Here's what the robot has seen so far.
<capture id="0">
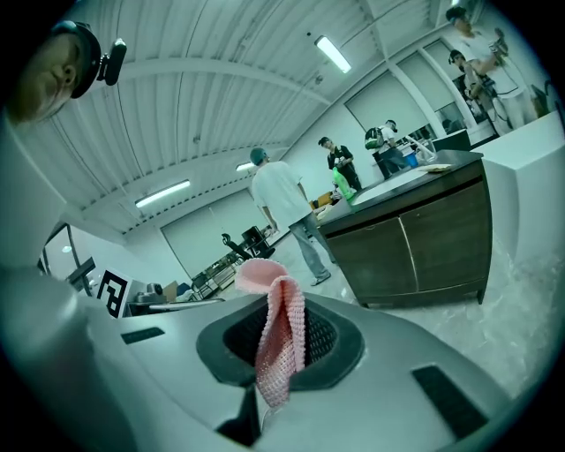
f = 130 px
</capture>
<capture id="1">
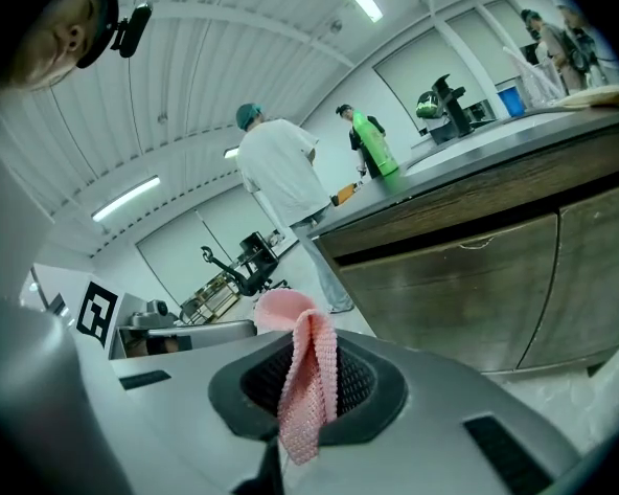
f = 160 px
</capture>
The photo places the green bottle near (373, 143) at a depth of 0.42 m.
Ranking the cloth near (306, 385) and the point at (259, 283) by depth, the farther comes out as the point at (259, 283).
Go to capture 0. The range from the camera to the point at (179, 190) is 3.00 m.
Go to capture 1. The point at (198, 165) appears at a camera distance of 2.78 m.
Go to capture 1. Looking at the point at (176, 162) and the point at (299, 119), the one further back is the point at (299, 119).
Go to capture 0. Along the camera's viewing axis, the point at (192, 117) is 1.47 m out.
